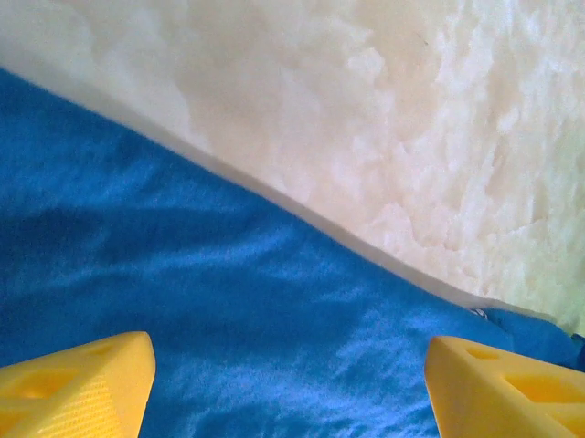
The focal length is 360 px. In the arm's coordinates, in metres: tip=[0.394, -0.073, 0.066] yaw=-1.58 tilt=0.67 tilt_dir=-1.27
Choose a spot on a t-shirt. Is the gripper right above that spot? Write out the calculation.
T-shirt: at (228, 301)
Where the gripper would land: (214, 292)
Offset right in the picture ≈ 0.006 m
Offset up in the picture ≈ -0.005 m
Picture right, in the arm's axes = (cos(yaw), sin(yaw)) = (cos(-1.58), sin(-1.58)) = (-0.009, -1.000)
Picture up, in the arm's axes = (-sin(yaw), cos(yaw)) = (1.000, -0.009)
Move = offset right × picture right + offset up × picture up = 0.006 × (-0.009, -1.000) + (-0.005) × (1.000, -0.009) = (-0.005, -0.006) m
Goal = tip + move = (0.394, -0.073) + (-0.005, -0.006) = (0.389, -0.079) m
Length of the move = √((-0.005)² + (-0.006)²) = 0.008 m
Lined up (within 0.02 m)? 0.008 < 0.02, so yes
